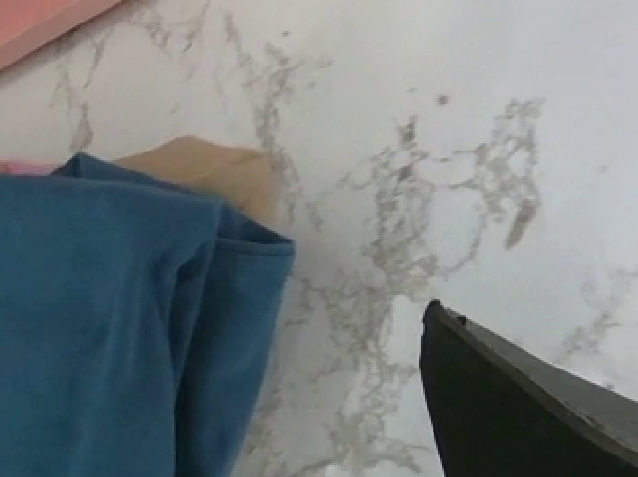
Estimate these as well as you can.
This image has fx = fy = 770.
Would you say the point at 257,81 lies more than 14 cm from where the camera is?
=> Yes
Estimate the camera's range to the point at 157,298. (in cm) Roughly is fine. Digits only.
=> 21
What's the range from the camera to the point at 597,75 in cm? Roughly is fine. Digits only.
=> 31
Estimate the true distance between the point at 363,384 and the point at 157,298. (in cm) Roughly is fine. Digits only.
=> 11
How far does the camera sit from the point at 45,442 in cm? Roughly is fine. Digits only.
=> 21
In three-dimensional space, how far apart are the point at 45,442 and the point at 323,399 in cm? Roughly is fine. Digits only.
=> 12
